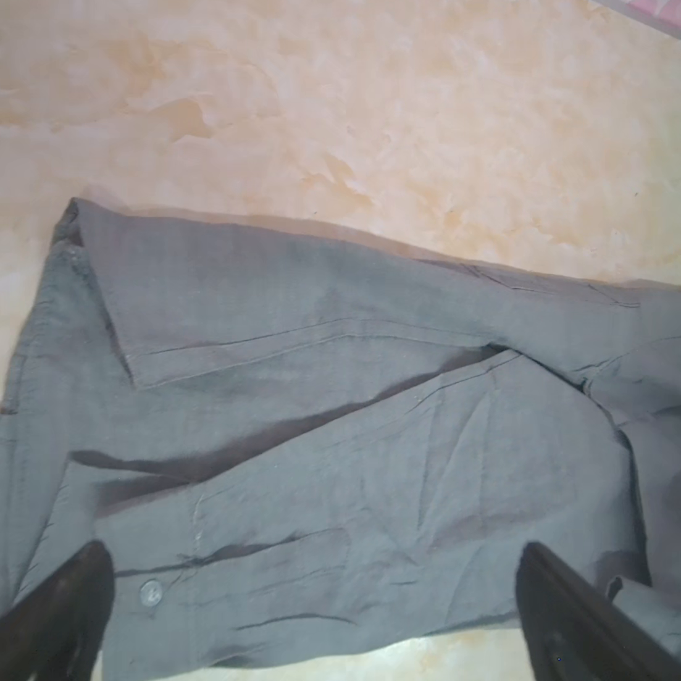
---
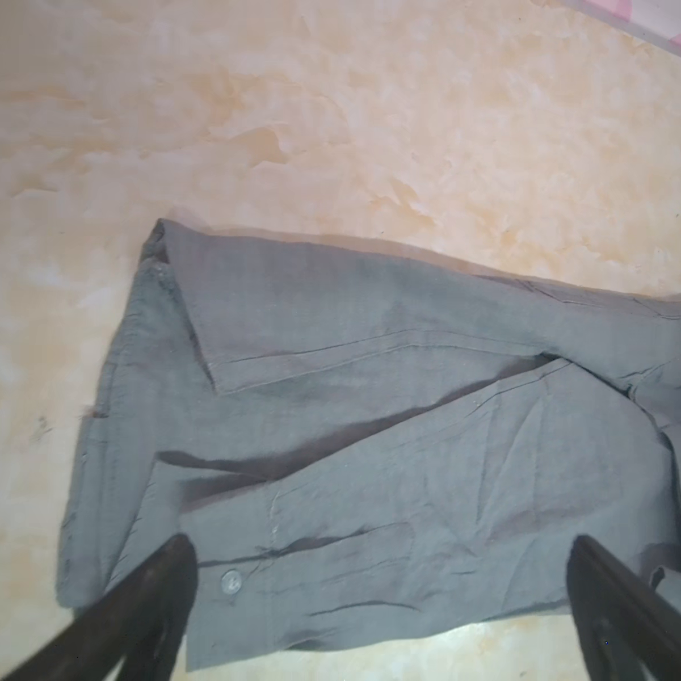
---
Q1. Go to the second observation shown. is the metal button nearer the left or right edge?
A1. left

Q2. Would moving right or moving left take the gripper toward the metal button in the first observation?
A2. left

